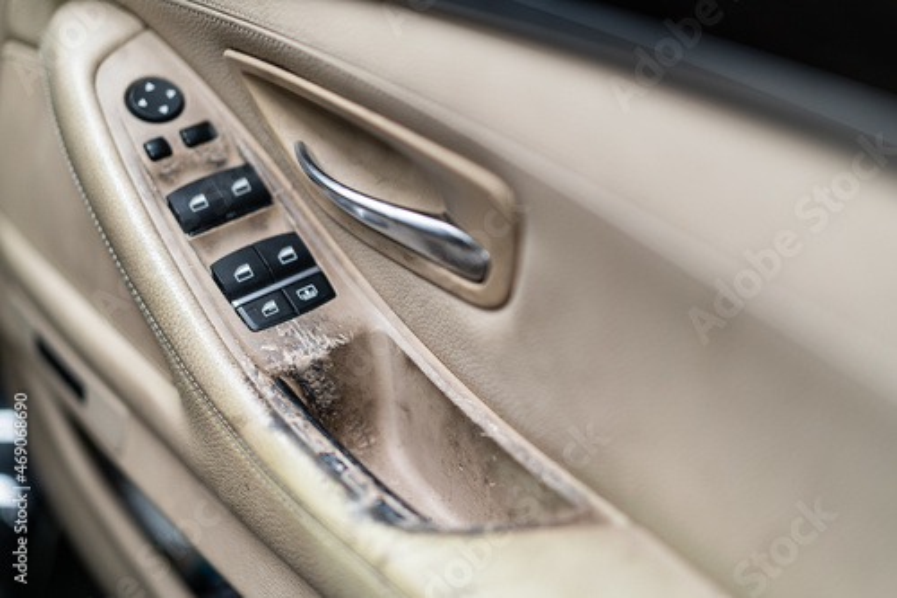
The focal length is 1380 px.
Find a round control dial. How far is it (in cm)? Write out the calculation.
Location: (155, 99)
Edges: (124, 96), (182, 105)
Size in pixels = sqrt((182 - 124)^2 + (105 - 96)^2) = 59 px
Physical size ≈ 2.8 cm
Depth = focal length * physical size / size in pixels = 1380 * 2.8 / 59 = 65.5 cm
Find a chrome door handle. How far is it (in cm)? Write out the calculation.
Location: (402, 223)
Edges: (296, 158), (487, 270)
Size in pixels = sqrt((487 - 296)^2 + (270 - 158)^2) = 221 px
Physical size ≈ 9.5 cm
Depth = focal length * physical size / size in pixels = 1380 * 9.5 / 221 = 59.3 cm
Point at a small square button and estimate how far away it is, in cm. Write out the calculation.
Location: (241, 273)
Edges: (212, 275), (268, 272)
Size in pixels = sqrt((268 - 212)^2 + (275 - 272)^2) = 56 px
Physical size ≈ 2.6 cm
Depth = focal length * physical size / size in pixels = 1380 * 2.6 / 56 = 64.1 cm
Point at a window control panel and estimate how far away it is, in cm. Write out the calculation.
Location: (271, 281)
Edges: (212, 277), (329, 282)
Size in pixels = sqrt((329 - 212)^2 + (282 - 277)^2) = 117 px
Physical size ≈ 5.4 cm
Depth = focal length * physical size / size in pixels = 1380 * 5.4 / 117 = 63.7 cm
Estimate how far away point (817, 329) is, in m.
0.49
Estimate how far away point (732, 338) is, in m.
0.51
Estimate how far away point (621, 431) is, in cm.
54.6
